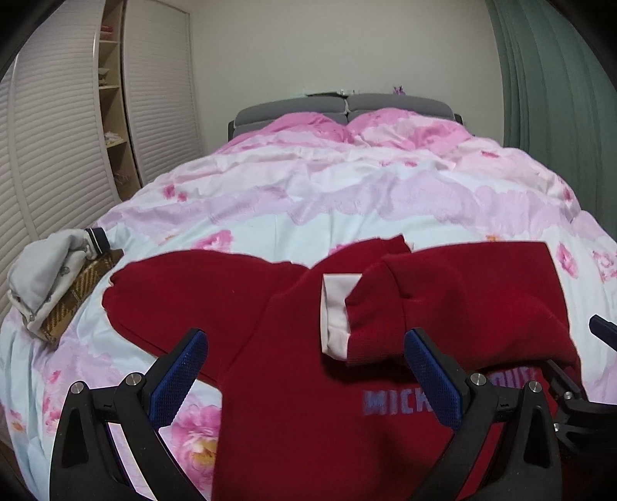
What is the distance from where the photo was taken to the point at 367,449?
0.396 feet

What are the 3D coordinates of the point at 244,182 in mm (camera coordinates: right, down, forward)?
(-135, -177, 495)

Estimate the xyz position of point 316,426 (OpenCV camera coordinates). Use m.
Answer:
(0.008, 0.114, 0.136)

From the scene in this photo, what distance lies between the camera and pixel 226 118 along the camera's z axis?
1.84 metres

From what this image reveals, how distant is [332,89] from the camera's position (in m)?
1.60

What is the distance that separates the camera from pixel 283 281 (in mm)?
232

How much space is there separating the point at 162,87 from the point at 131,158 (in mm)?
699

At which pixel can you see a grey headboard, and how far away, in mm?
[347, 105], 1513 mm

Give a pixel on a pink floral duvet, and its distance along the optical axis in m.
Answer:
(328, 192), 0.405 m

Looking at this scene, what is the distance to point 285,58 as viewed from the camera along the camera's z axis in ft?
4.87

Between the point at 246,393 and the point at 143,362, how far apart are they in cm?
14.1

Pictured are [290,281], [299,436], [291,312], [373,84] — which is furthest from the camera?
[373,84]

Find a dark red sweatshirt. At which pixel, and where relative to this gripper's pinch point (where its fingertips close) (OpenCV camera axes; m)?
(292, 385), offset (-0.009, 0.055, 0.026)

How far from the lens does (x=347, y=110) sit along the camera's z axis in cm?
151.0

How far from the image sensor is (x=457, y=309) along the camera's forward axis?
0.15 metres

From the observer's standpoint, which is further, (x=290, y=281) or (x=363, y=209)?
(x=363, y=209)

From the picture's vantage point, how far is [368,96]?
1482 mm

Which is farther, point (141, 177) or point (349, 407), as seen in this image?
point (141, 177)

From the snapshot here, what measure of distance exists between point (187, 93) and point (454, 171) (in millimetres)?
2301

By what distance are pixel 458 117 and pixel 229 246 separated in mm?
2116
